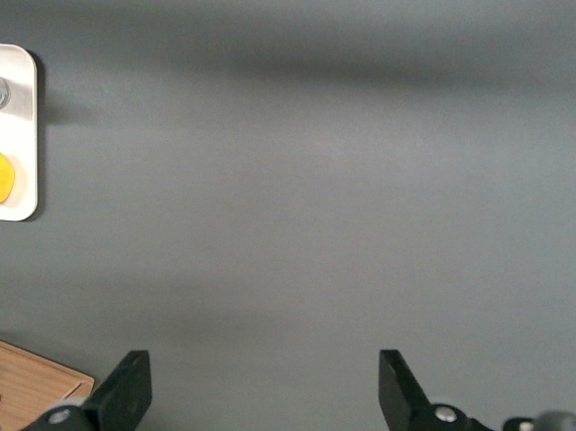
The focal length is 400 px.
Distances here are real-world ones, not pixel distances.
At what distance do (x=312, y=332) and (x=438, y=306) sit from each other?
20.1cm

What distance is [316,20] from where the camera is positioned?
57.2cm

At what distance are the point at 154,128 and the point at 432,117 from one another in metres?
0.405

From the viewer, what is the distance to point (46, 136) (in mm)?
582

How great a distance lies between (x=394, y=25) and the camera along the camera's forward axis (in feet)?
1.890

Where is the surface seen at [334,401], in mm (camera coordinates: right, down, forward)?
(74, 299, 640)

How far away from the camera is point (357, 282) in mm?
618

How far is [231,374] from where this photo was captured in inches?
24.77

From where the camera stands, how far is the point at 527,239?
2.027 feet

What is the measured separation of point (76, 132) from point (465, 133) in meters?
0.568

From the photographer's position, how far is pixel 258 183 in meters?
0.597

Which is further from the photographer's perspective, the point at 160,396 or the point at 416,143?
the point at 160,396

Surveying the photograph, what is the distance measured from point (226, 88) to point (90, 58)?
7.68 inches

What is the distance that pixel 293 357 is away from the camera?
0.628m

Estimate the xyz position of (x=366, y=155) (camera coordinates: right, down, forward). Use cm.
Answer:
(11.7, -8.9, 59.6)

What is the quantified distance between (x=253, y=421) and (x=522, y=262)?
1.609 feet

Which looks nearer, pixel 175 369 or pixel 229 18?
pixel 229 18

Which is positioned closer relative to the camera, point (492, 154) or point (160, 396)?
point (492, 154)

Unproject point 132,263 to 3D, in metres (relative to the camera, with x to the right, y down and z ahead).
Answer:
(-0.235, 0.073, 0.605)

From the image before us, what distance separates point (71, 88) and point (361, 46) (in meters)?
0.419

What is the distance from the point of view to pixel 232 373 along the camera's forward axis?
0.629 meters
